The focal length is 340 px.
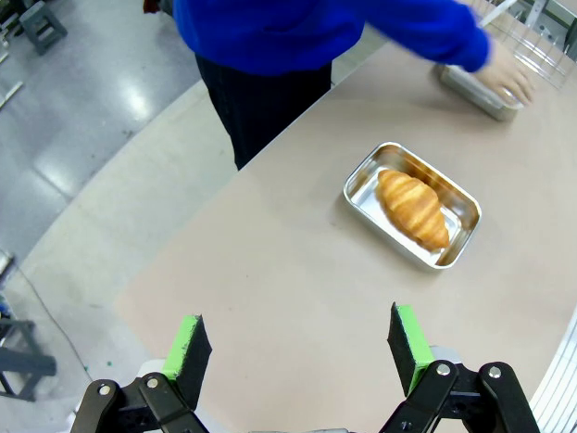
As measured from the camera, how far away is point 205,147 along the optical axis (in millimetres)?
1650

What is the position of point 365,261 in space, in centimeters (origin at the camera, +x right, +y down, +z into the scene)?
(10.9, 6.3, 46.7)

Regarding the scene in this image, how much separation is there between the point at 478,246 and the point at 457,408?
1.481 feet

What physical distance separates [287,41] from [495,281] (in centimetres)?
49.4

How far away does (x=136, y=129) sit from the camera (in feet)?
5.702

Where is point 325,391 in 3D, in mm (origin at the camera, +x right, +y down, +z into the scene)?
(49, 231, 401)

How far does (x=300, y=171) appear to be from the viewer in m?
0.526

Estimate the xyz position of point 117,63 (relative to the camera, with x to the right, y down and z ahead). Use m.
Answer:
(-1.215, -1.085, 2.000)

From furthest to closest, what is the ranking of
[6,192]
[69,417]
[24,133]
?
[24,133] > [6,192] > [69,417]

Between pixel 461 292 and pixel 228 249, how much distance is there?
350mm

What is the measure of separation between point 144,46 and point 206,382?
2356mm

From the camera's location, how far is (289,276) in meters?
0.464

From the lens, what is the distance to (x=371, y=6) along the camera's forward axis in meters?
0.365

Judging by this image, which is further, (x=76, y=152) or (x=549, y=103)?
(x=76, y=152)

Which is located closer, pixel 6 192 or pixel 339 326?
pixel 339 326

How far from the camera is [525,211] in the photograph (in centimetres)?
48.3

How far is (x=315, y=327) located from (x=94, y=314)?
4.447ft

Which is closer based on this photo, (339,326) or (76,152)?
(339,326)

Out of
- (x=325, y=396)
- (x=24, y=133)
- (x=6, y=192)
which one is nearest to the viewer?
(x=325, y=396)

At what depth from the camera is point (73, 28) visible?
2327 mm

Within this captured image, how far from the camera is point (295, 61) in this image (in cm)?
52.2

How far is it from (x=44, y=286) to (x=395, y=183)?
1.763 metres

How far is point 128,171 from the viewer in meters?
1.629
